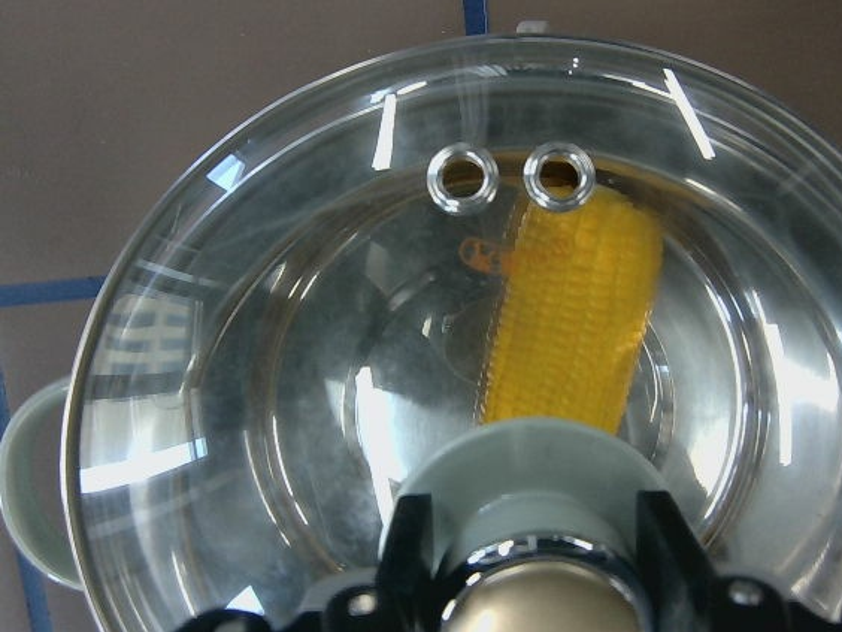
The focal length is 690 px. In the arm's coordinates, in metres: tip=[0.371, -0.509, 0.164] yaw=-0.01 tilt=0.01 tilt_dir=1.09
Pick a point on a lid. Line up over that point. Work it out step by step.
Lid: at (267, 290)
Spot straight below the gripper: (533, 529)
Offset right in the image ≈ -0.077 m
Offset up in the image ≈ 0.050 m
Image right, in the arm's axes = (cos(yaw), sin(yaw)) = (cos(-0.01), sin(-0.01)) = (1.000, -0.010)
Image up, in the arm's axes = (-sin(yaw), cos(yaw)) = (0.010, 1.000)
Move = offset right · image right + offset up · image up = -0.077 · (1.000, -0.010) + 0.050 · (0.010, 1.000) = (-0.076, 0.051) m
Target = tip + move = (0.371, -0.509) + (-0.076, 0.051) = (0.295, -0.458) m
Length of the move = √((-0.076)² + 0.051²) = 0.092 m
Lined up already (within 0.02 m)? 0.092 ≥ 0.02, so no
